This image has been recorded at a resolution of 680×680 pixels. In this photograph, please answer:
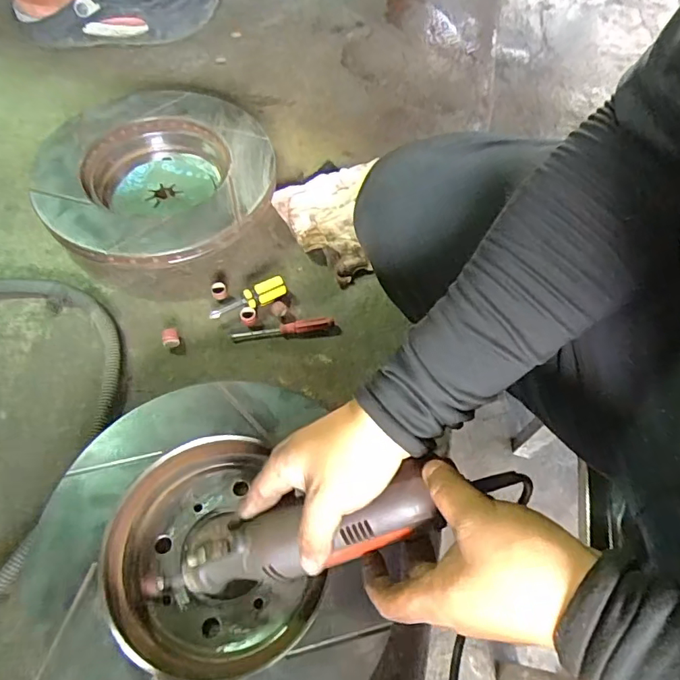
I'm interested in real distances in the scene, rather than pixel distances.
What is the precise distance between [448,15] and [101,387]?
79.1 cm

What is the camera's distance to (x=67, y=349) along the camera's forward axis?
1.578ft

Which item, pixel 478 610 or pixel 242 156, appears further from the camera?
pixel 242 156

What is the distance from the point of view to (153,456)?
38.1cm

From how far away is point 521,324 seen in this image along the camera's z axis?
278 mm

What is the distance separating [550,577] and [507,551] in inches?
0.77

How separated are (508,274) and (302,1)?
2.576ft

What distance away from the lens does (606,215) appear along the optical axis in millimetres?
256

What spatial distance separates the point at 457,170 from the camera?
0.366 meters

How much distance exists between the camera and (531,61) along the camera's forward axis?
1.176m

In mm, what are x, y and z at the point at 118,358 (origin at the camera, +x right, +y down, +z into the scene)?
(-212, 18, 472)

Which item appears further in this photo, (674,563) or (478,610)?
(674,563)

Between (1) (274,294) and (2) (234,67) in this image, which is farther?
(2) (234,67)

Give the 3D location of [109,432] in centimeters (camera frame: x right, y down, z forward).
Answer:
(-18.0, 7.3, 38.5)

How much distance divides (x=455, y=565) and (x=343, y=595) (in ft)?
0.403

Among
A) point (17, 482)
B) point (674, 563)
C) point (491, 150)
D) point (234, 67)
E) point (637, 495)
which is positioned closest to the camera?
point (674, 563)

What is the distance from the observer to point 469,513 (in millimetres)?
241

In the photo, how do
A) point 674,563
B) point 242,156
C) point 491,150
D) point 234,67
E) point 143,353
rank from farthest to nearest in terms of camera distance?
point 234,67, point 242,156, point 143,353, point 491,150, point 674,563

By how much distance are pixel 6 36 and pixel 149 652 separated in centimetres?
86.7

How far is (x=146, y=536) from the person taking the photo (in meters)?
0.381

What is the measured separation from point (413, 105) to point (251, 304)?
41.4cm

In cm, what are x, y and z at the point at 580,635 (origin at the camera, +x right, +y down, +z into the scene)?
(9.7, 11.9, 19.8)

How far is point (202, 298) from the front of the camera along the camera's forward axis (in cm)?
51.2
